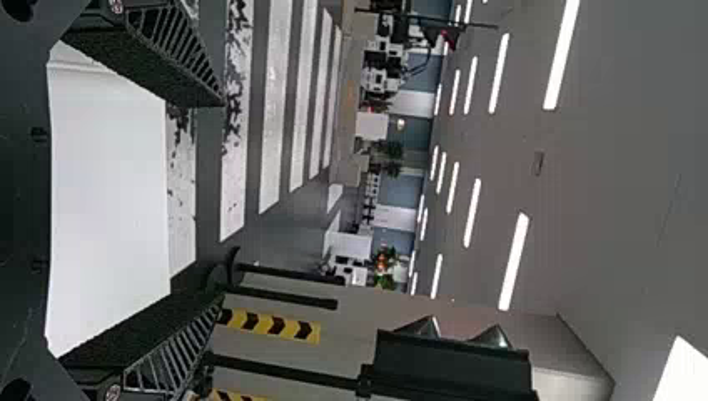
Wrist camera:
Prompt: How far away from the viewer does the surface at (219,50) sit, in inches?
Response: 86.6

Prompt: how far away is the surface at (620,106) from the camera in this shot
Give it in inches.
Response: 103.3

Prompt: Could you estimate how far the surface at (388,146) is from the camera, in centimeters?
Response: 1435.7

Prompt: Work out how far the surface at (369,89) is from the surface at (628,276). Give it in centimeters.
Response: 757.4

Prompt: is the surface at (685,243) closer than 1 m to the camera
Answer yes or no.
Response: no

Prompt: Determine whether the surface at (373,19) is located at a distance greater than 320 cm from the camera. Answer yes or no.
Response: yes

